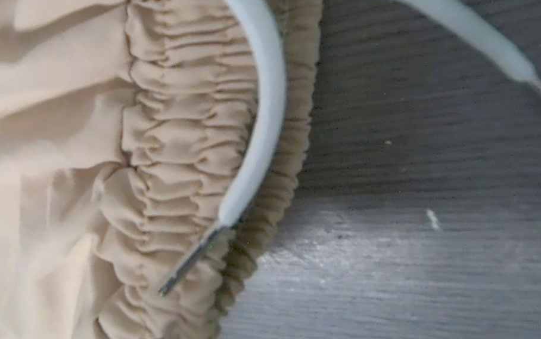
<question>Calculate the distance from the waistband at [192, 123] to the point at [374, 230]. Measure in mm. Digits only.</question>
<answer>65</answer>
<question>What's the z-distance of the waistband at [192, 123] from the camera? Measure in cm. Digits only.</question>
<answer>10.1</answer>
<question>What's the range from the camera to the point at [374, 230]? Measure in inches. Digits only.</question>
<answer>5.2</answer>
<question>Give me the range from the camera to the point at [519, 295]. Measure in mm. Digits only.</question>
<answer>127</answer>
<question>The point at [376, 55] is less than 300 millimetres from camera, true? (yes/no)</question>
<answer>Yes</answer>
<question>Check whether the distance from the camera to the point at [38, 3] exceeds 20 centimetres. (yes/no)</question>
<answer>No</answer>
